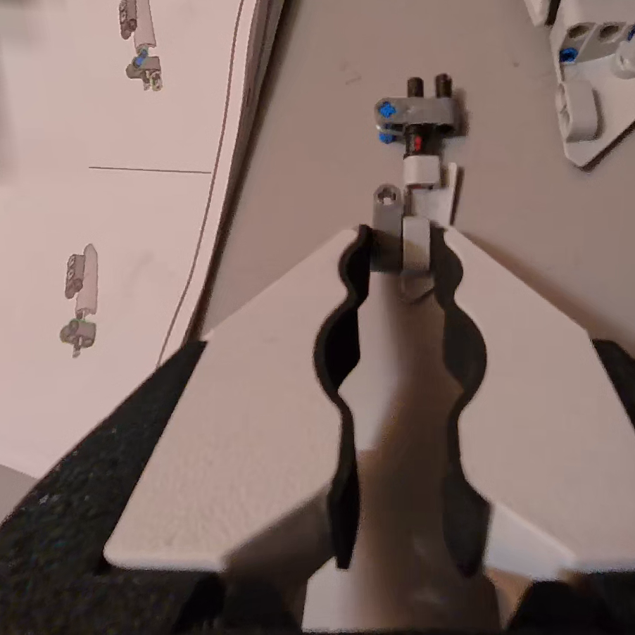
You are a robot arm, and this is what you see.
How much distance separates the camera from pixel [488, 84] (cm)?
I'd say 15.6 centimetres.
What distance is pixel [608, 55] from the camera at (cm)?
It's about 13.7 centimetres away.
Tell me how far it is between pixel [240, 300] and pixel [488, 84]. I need it in cm.
I get 9.9 centimetres.
camera to pixel [529, 104] longer than camera to pixel [555, 421]? Yes or no?
Yes.
Am I right that pixel [550, 267] is closer to the camera than pixel [240, 300], or not? Yes or no?
Yes.
Tell me how far it is between pixel [400, 65] and pixel [550, 267]. I need it in cm.
My estimate is 8.3 centimetres.
Estimate depth: pixel [400, 65]. I need it in cm.
17.2 centimetres.
